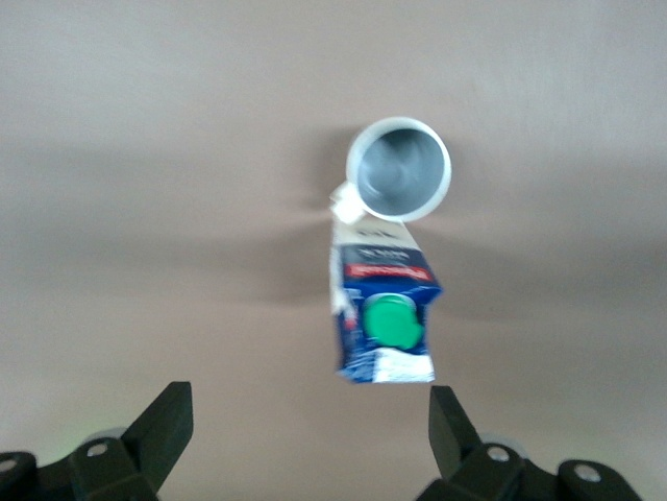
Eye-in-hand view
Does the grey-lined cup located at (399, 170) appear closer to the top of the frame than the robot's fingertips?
yes
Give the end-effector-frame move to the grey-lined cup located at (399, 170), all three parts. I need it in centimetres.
7.6 centimeters to the right; 12.7 centimeters up; 27.1 centimeters forward
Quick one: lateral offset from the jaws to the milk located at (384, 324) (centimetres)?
4.1 centimeters to the right
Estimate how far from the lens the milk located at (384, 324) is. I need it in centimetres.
26.4 centimeters
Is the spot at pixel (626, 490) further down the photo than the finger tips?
yes
